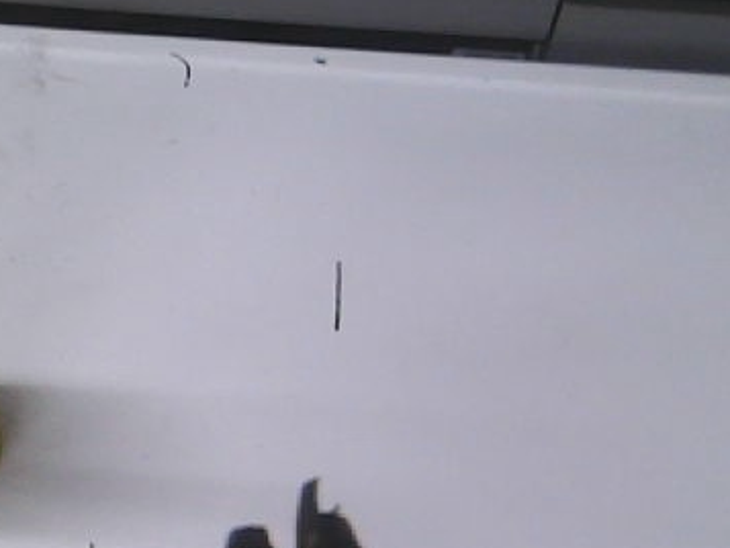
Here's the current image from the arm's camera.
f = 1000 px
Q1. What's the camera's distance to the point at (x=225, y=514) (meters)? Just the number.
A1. 0.358

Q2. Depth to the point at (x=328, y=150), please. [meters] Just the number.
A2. 0.484

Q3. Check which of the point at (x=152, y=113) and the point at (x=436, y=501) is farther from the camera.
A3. point at (x=152, y=113)

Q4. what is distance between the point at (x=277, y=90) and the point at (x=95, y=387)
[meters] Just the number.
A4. 0.193

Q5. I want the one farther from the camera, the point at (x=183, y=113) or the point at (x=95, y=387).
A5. point at (x=183, y=113)

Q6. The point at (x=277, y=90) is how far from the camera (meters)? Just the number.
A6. 0.507

